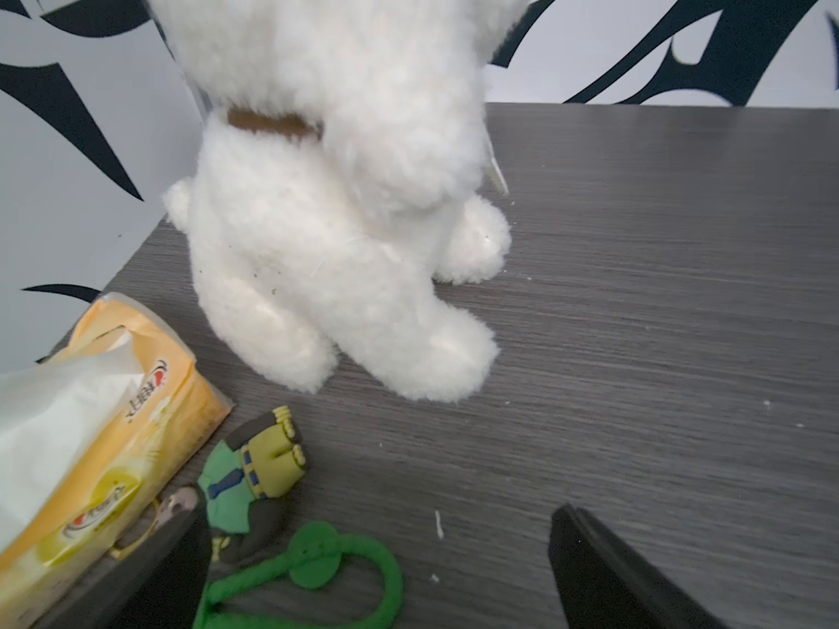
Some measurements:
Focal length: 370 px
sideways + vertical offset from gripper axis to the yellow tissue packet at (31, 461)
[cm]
left 13.2, down 2.2
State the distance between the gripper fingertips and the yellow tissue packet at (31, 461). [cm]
14.1
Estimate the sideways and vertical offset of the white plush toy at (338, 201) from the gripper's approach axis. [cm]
left 1.1, up 6.5
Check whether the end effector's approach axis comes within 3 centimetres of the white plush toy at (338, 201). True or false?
false
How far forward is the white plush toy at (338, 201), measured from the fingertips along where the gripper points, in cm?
7.0
